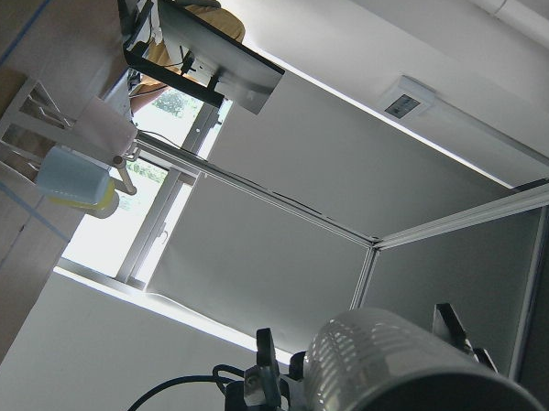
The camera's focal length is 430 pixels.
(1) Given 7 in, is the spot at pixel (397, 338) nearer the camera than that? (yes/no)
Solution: no
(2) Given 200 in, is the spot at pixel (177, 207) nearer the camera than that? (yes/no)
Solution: yes
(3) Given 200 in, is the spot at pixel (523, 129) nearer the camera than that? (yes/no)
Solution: yes
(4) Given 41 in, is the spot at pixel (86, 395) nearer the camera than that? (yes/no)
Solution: no
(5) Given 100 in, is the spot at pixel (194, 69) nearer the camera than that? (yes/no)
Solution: yes
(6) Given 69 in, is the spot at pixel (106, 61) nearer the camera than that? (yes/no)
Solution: yes
